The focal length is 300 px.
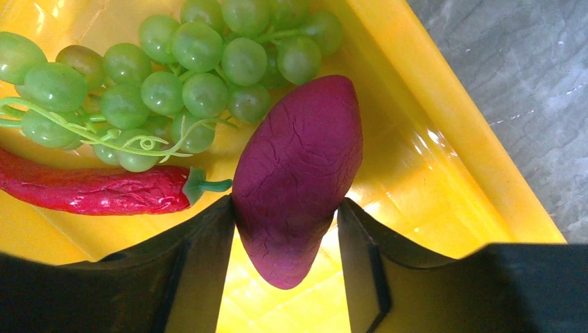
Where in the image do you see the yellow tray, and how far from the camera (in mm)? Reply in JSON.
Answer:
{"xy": [444, 132], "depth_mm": 89}

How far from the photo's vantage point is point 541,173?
15.0 centimetres

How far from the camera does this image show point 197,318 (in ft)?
0.298

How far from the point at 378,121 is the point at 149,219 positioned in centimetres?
15.1

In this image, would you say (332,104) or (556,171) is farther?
(556,171)

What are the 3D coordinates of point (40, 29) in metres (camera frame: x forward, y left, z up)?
(0.156, 0.135, 0.071)

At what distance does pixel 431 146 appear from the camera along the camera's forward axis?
0.497 feet

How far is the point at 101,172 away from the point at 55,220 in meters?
0.076

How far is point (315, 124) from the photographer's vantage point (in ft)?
0.363

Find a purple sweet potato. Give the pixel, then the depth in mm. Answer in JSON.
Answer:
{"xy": [297, 166], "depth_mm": 115}

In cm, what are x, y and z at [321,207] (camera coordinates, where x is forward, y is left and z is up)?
(12.3, -0.9, -1.7)

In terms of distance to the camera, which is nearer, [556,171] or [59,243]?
[556,171]

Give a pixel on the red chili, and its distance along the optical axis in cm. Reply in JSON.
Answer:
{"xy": [89, 189], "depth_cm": 15.3}

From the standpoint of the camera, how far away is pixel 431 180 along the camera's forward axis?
0.521 feet

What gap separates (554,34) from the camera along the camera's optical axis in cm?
12.9

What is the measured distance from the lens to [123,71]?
125mm

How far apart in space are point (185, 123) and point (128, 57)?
0.037 m

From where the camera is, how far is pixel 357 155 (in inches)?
4.72

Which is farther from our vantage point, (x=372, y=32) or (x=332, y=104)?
(x=332, y=104)

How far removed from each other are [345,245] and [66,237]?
192mm
